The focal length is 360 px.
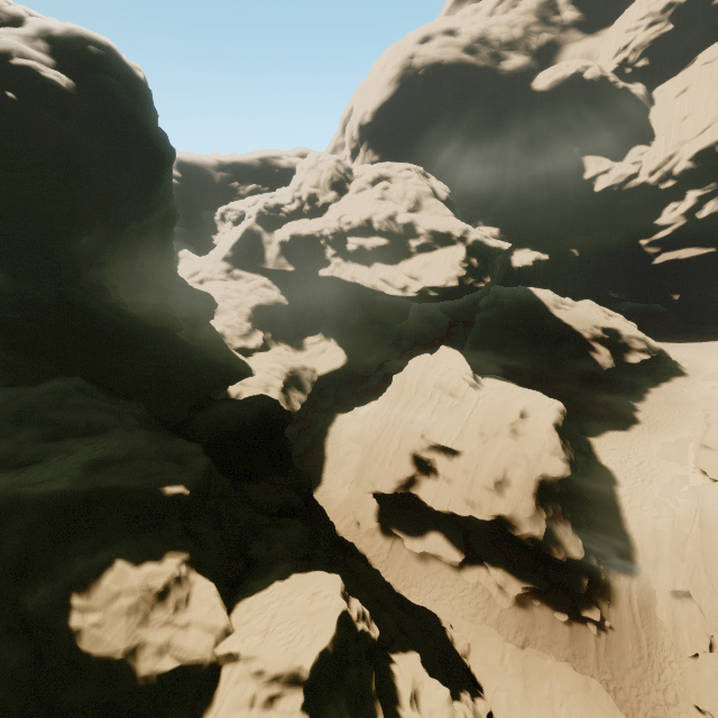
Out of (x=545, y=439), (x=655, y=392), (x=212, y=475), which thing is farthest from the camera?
(x=655, y=392)

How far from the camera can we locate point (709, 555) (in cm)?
2095

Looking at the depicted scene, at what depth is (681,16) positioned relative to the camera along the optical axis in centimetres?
5906

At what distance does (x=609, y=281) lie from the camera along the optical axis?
2431 inches

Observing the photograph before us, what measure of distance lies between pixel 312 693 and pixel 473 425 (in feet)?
66.1

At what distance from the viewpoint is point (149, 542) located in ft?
40.4

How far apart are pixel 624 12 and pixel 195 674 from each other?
10769cm

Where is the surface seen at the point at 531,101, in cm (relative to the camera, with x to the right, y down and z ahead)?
(3436, -5137, 7162)

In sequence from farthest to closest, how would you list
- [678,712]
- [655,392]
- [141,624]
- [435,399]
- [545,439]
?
[655,392] > [435,399] > [545,439] > [678,712] > [141,624]

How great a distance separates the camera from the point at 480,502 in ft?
76.7

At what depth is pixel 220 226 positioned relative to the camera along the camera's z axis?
62.1 m

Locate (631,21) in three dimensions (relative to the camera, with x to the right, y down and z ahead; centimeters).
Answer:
(4836, -5992, 6381)

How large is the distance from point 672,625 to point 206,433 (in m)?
29.0

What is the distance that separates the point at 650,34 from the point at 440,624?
306 ft

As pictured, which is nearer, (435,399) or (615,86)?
(435,399)

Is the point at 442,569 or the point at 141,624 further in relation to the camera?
the point at 442,569

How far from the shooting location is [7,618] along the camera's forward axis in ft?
35.2

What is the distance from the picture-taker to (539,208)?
68062 mm

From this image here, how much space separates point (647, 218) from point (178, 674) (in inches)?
3186

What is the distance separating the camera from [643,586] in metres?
22.2

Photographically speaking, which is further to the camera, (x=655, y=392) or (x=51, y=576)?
(x=655, y=392)

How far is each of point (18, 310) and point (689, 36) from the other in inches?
3878

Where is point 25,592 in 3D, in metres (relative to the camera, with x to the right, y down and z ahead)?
(-10.11, 7.09, 10.88)
